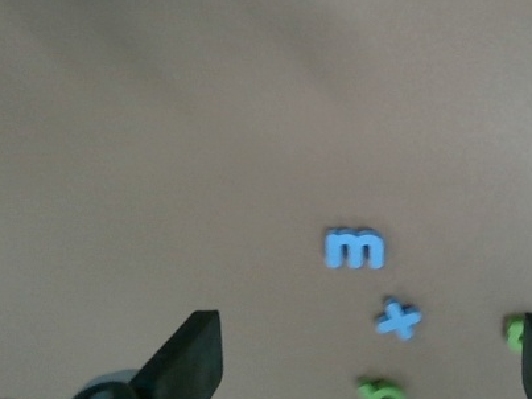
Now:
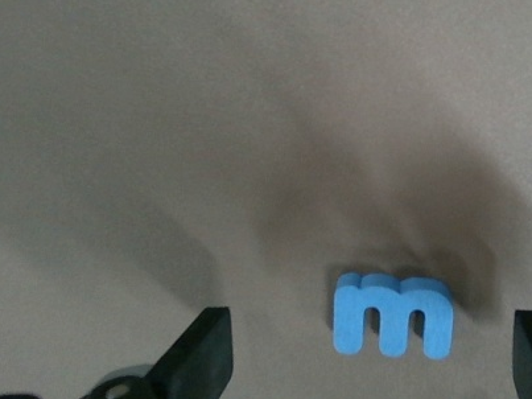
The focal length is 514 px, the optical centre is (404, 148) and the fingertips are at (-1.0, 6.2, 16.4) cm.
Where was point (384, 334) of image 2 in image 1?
[350, 257]
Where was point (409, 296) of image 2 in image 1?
[362, 238]
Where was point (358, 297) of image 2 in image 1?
[337, 240]
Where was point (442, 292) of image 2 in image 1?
[379, 236]
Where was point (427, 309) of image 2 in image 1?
[370, 244]
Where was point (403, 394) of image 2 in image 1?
[360, 289]
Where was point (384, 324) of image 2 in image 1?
[350, 252]
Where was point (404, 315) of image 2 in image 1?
[359, 247]
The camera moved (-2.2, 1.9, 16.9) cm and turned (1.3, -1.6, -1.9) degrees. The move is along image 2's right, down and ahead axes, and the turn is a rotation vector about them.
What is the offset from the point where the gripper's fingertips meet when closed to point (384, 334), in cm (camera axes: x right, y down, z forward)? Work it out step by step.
Match in image 1: (350, 257)
Lens distortion: small
With the camera's turn undone = (350, 257) rotated by (-1.3, 1.6, 1.9) degrees = (360, 267)
Parallax in y = 267 - 334 = -67 px
Pixels from centre = 267 - 148 = 119 px
Depth = (focal length × move down - pixels from centre × move ahead) / parallax = (514 × 1.9 - 119 × 16.9) / (-67) = (976.6 - 2011.1) / (-67) = -1034.5 / (-67) = 15.4 cm
Right of the camera = (x - centre x) × depth / focal length = (384 - 404) × 15.4 / 514 = -0.6 cm
Down from the camera = (y - centre y) × depth / focal length = (334 - 148) × 15.4 / 514 = 5.6 cm
Offset = (right, down, depth) - fingertips = (-0.6, 5.6, 15.4) - (-1.0, 6.2, 16.4) = (0.4, -0.6, -1.0) cm
Between the fingers? yes
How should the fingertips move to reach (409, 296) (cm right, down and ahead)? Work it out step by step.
Match in image 1: (362, 238)
Lens distortion: small
With the camera's turn undone = (362, 238) rotated by (-1.3, 1.6, 1.9) degrees = (373, 249)
Parallax in y = 249 - 296 = -47 px
Pixels from centre = 249 - 148 = 101 px
Depth = (focal length × move down - pixels from centre × move ahead) / parallax = (514 × 1.9 - 101 × 16.9) / (-47) = (976.6 - 1706.9) / (-47) = -730.3 / (-47) = 15.5 cm
Right of the camera = (x - centre x) × depth / focal length = (409 - 404) × 15.5 / 514 = 0.2 cm
Down from the camera = (y - centre y) × depth / focal length = (296 - 148) × 15.5 / 514 = 4.5 cm
Offset = (right, down, depth) - fingertips = (0.2, 4.5, 15.5) - (-1.0, 6.2, 16.4) = (1.2, -1.7, -0.9) cm
Between the fingers? maybe
